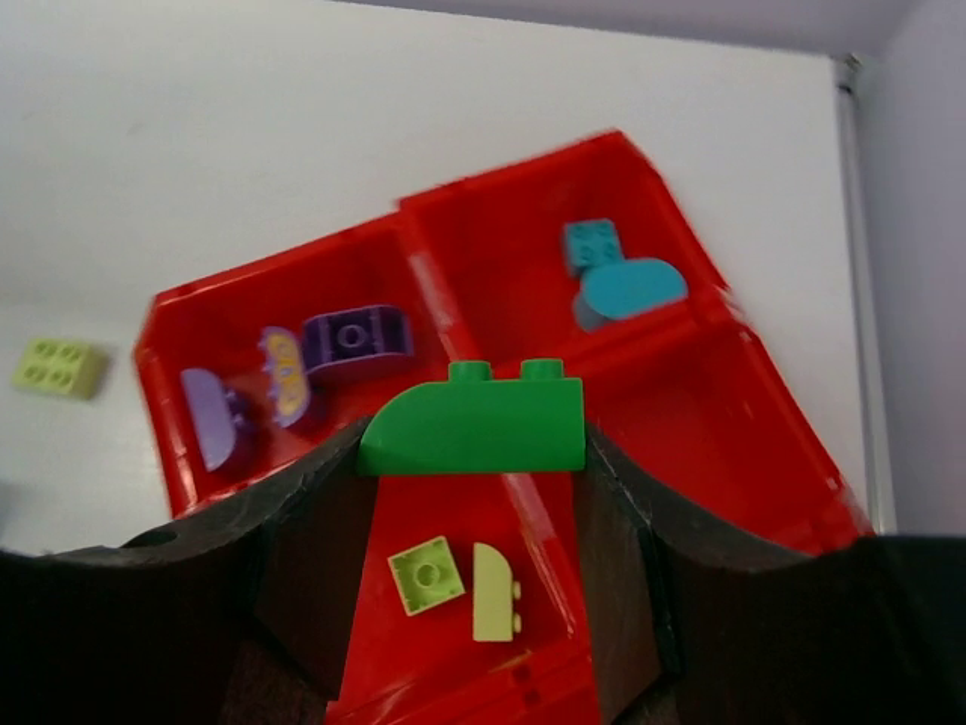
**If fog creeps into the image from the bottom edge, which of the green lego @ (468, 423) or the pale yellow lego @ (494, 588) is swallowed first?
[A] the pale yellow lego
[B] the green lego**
[A] the pale yellow lego

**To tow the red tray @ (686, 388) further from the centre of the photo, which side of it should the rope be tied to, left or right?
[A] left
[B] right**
[B] right

